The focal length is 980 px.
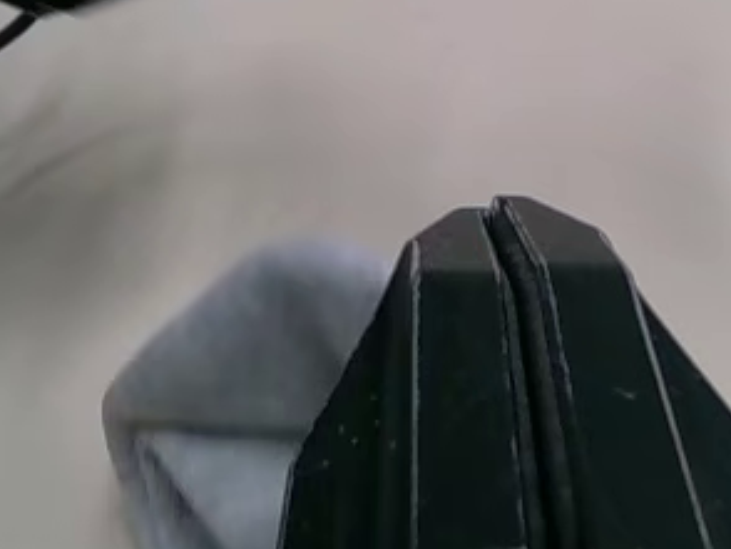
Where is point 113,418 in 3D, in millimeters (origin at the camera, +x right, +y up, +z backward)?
(-47, -26, -192)

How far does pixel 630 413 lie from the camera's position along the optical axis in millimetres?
65

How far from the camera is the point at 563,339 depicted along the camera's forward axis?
69mm

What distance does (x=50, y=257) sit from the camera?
0.935 feet

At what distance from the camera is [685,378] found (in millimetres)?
68

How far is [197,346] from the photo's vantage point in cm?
17.8

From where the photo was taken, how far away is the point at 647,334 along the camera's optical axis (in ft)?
0.233

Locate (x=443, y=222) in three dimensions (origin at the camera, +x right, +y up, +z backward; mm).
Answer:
(7, 5, -85)

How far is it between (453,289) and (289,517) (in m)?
0.020

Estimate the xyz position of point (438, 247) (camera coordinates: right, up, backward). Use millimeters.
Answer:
(6, 2, -80)

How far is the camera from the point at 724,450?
0.210ft

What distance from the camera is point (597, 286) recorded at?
0.074 meters

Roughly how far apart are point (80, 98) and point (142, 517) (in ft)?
0.687

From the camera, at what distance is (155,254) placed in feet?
0.912
